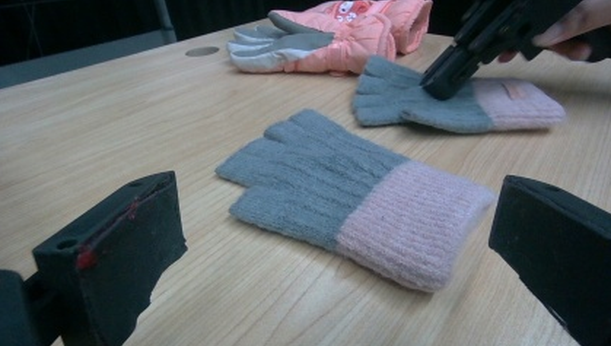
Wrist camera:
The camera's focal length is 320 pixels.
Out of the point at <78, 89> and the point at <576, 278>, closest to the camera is the point at <576, 278>.
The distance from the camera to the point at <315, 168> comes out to 20.0 cm.
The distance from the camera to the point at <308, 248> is 16.4 cm.
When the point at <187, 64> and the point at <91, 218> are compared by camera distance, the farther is the point at <187, 64>.
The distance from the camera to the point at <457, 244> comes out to 13.8 cm.
